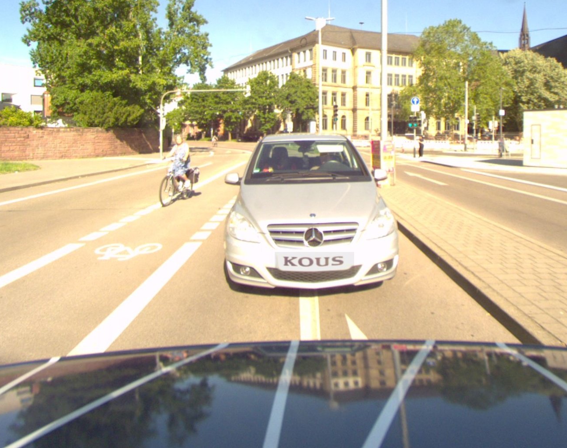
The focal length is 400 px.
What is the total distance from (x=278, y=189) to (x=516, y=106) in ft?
249

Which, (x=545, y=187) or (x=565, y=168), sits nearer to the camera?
(x=545, y=187)

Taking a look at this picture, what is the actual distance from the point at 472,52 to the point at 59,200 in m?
63.4

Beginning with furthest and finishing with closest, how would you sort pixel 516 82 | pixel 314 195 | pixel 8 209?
pixel 516 82
pixel 8 209
pixel 314 195

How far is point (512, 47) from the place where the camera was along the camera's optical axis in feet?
207

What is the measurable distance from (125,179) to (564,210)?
15.5 m

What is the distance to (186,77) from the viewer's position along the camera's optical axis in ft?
113

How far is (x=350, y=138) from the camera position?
63378mm

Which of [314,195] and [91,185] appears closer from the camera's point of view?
[314,195]

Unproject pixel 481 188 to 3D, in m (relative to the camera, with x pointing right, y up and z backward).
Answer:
(6.36, 1.15, -12.61)

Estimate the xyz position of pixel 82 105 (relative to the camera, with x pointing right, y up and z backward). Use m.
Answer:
(-15.36, 9.08, -29.88)

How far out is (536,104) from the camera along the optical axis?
59.8 meters

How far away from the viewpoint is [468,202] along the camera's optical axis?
32.5 ft

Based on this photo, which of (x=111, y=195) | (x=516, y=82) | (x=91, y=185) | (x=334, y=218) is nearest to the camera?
(x=334, y=218)

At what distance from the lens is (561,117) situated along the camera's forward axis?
17655mm

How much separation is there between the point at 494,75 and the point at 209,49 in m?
54.7

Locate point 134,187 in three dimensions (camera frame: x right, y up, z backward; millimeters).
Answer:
(-5234, 1348, -14393)

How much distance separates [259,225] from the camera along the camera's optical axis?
154 inches

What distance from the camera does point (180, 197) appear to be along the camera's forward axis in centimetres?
1008

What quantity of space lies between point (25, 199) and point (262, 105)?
67.7 meters

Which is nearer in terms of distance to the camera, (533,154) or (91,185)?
(91,185)

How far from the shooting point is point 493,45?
58.0 m

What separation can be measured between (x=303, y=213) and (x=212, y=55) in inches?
1279
